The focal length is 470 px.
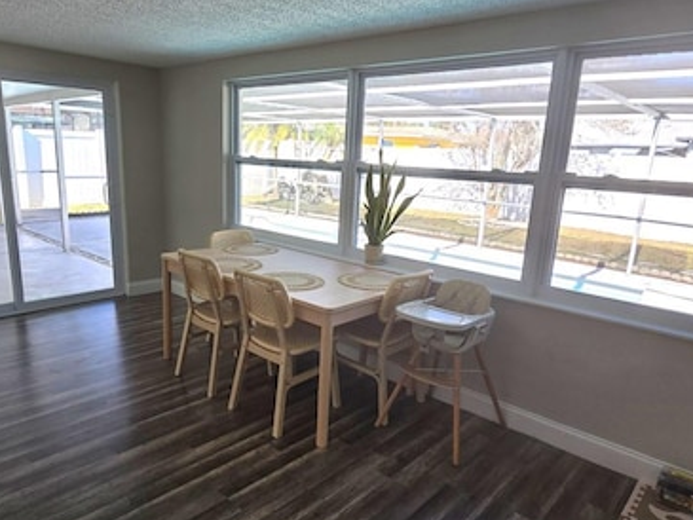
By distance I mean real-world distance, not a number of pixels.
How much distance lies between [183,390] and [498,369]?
2004 mm

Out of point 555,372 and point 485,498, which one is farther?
point 555,372

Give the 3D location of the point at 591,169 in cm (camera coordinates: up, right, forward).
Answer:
(48, 130, 261)

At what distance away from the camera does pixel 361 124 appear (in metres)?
3.55

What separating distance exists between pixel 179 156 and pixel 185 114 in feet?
1.42

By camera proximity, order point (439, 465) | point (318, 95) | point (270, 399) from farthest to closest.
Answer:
point (318, 95) → point (270, 399) → point (439, 465)

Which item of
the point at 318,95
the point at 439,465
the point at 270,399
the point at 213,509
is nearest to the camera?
the point at 213,509

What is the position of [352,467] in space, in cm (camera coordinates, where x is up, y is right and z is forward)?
(-106, 2, 238)

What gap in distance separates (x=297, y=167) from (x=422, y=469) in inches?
103

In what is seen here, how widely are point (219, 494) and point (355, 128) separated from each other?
8.50 ft

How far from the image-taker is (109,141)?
15.4ft

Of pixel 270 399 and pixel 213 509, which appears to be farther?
pixel 270 399

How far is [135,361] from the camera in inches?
134

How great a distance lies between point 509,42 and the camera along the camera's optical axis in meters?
2.75

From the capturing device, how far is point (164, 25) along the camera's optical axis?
3.13 meters

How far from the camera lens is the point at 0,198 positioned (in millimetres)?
4006

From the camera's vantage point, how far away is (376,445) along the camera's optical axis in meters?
2.60

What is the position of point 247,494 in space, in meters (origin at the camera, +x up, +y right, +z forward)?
(-1.08, -0.46, 2.13)

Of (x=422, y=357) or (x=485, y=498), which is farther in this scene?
(x=422, y=357)

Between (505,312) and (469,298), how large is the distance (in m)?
0.26

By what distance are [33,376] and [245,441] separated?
167 centimetres

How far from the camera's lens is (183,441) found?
249 centimetres

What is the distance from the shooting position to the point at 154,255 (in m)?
5.21
